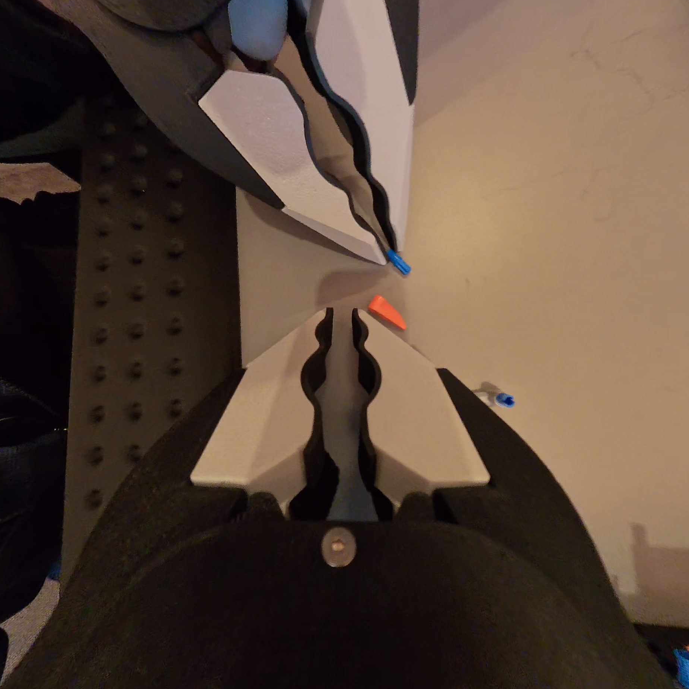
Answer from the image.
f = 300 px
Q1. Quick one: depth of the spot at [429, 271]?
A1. 161 mm

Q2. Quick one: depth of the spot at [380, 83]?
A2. 100 mm

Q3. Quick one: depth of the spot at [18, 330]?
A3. 194 mm

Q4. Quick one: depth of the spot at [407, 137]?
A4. 114 mm

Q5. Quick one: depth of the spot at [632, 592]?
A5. 128 mm

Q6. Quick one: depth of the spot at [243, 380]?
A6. 89 mm

